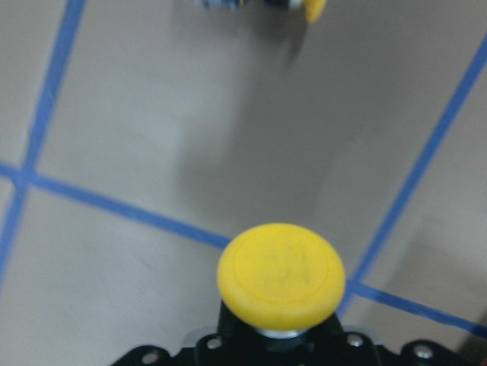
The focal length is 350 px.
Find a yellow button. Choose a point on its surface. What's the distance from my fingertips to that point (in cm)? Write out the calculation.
Where the fingertips would meet: pixel (272, 310), depth: about 16.0 cm
Yellow button: pixel (281, 274), depth: about 11.4 cm
Forward = object depth - fingertip depth = 11.4 - 16.0 = -4.6 cm
Right of the fingertips: about 0.0 cm
Down from the fingertips: about -2.9 cm
Distance = sqrt(forward^2 + right^2 + down^2) = sqrt((-4.6)^2 + 0.0^2 + (-2.9)^2) = 5.4 cm
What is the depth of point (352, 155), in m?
0.238
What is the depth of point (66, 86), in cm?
21.0
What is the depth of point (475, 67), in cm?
22.9
